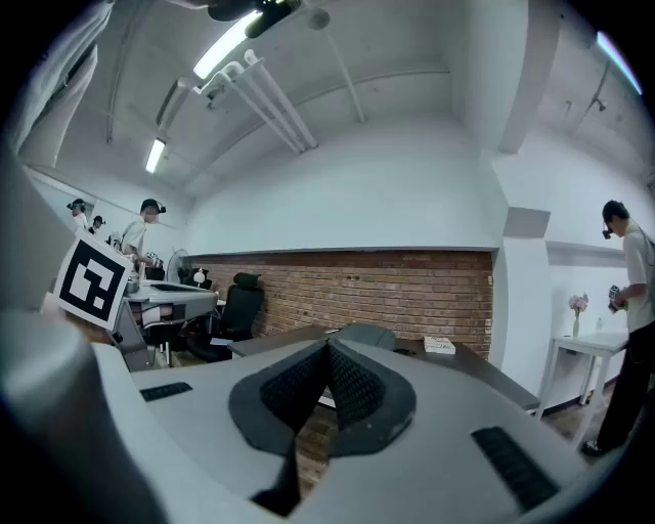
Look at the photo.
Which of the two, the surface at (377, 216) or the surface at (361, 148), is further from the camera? surface at (361, 148)
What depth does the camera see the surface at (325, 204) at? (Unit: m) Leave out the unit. 1.39
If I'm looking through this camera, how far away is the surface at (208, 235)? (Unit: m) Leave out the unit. 2.39
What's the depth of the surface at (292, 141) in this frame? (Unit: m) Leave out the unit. 1.61
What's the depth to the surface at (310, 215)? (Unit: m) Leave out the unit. 1.44
